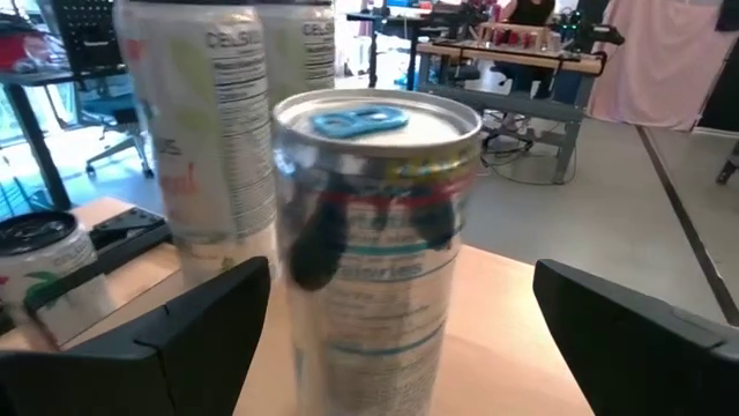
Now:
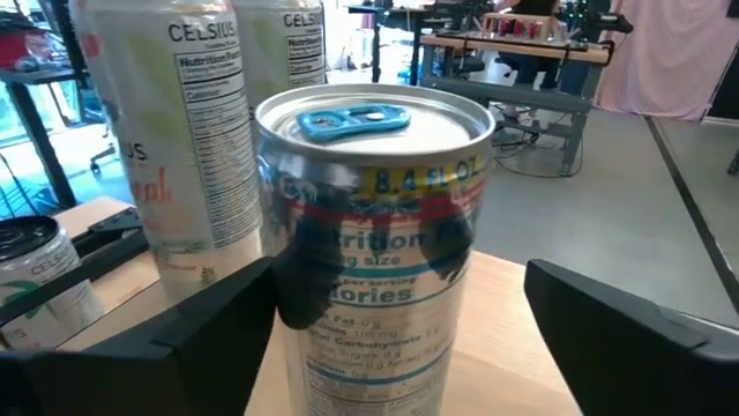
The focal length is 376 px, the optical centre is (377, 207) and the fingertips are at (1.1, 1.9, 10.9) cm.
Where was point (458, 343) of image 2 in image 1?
[451, 326]
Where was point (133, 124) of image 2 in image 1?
[168, 122]
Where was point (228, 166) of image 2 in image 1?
[250, 163]
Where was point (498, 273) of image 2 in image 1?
[494, 267]
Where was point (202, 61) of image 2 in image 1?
[233, 66]
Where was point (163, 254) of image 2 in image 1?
[187, 245]
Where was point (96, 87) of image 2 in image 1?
[128, 88]
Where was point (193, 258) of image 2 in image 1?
[215, 248]
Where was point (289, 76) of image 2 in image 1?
[305, 81]
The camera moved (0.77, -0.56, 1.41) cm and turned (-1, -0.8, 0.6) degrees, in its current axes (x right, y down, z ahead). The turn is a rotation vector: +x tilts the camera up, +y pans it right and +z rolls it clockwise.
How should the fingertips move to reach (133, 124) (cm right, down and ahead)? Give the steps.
Same point in image 1: (168, 122)
Lens distortion: small
Without the rotation = (168, 122) rotated by (1, 0.8, -0.6) degrees = (173, 118)
Shift in x = 173 − 133 = 40 px
Pixels from centre = 173 − 377 = -204 px
Depth = (focal length × move right − pixels from centre × move ahead) / shift = (376 × 0.77 − (-204) × 1.41) / 40 = (289.52 − (-287.64)) / 40 = 577.16 / 40 = 14.4 cm
Right of the camera ≈ -9.5 cm
Down from the camera ≈ -3.2 cm
From the fingertips = (right, down, depth) − fingertips = (-9.5, -3.2, 14.4) − (1.1, 1.9, 10.9) = (-10.6, -5.1, 3.5) cm
Is that point where the fingertips would close? no
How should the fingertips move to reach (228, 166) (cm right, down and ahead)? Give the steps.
Same point in image 1: (250, 163)
Lens distortion: small
Without the rotation = (250, 163) rotated by (1, 0.8, -0.6) degrees = (255, 158)
Shift in x = 255 − 228 = 27 px
Pixels from centre = 255 − 377 = -122 px
Depth = (focal length × move right − pixels from centre × move ahead) / shift = (376 × 0.77 − (-122) × 1.41) / 27 = (289.52 − (-172.02)) / 27 = 461.54 / 27 = 17.1 cm
Right of the camera = (x − centre x) × depth / focal length = (228 − 377) × 17.1 / 376 = -6.8 cm
Down from the camera = (y − centre y) × depth / focal length = (166 − 207) × 17.1 / 376 = -1.9 cm
From the fingertips = (right, down, depth) − fingertips = (-6.8, -1.9, 17.1) − (1.1, 1.9, 10.9) = (-7.9, -3.8, 6.2) cm
Is that point where the fingertips would close? no
